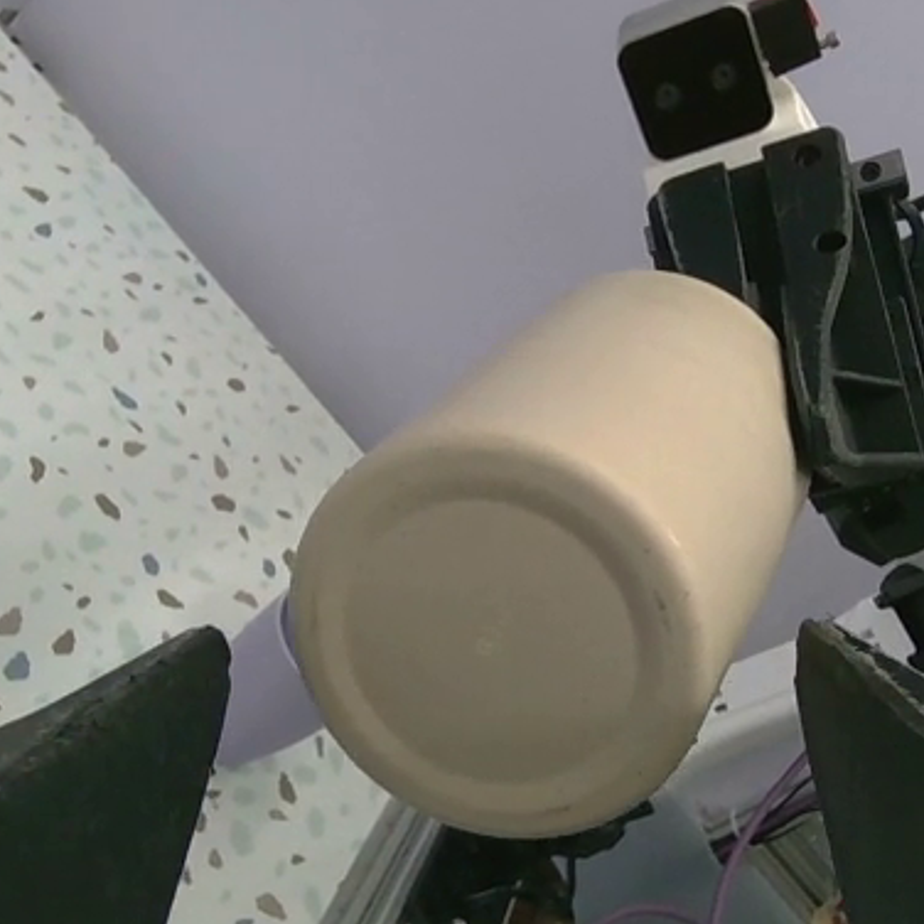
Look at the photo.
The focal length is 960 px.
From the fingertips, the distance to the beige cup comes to 1.1 in.
